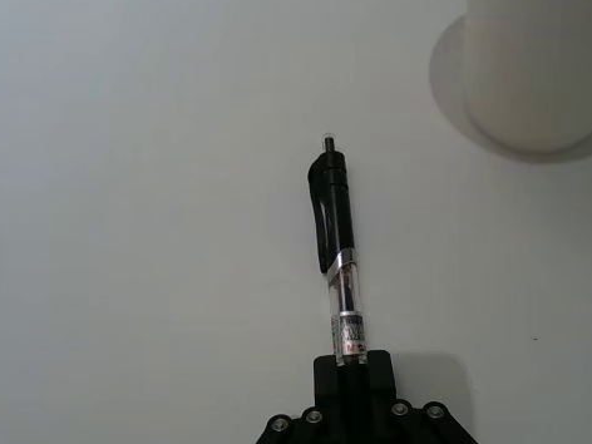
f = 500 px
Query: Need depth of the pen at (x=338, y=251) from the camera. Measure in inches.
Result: around 7.3in
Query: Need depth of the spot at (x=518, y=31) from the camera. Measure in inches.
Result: around 5.7in
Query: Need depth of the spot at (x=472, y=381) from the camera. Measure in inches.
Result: around 6.7in
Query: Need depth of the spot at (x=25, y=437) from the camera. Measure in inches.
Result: around 7.4in
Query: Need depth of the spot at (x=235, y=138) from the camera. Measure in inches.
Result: around 8.7in
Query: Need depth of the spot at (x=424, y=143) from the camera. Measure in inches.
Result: around 8.1in
